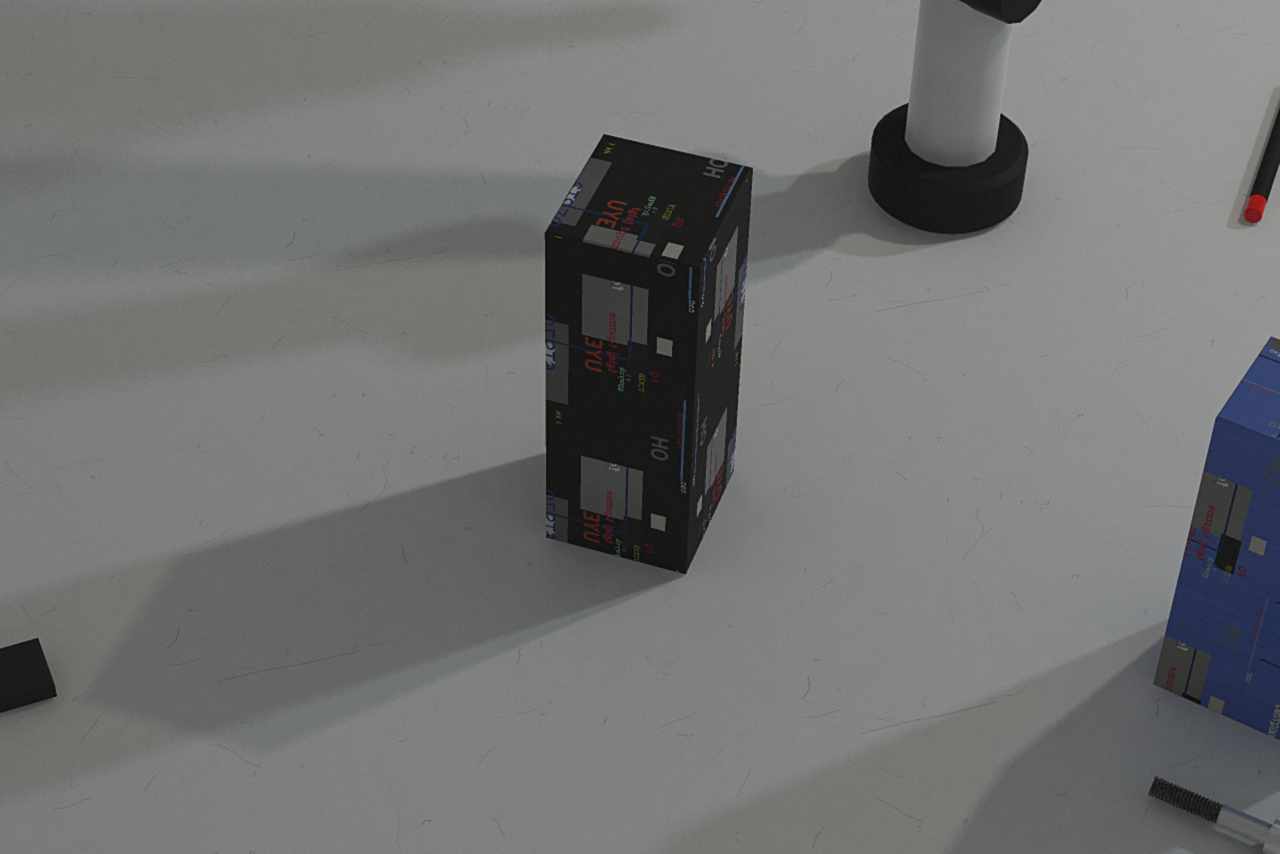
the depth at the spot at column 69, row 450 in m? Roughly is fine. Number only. 1.3
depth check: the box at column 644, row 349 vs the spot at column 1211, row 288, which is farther spot at column 1211, row 288
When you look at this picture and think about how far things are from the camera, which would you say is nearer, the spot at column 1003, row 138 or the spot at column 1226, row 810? spot at column 1226, row 810
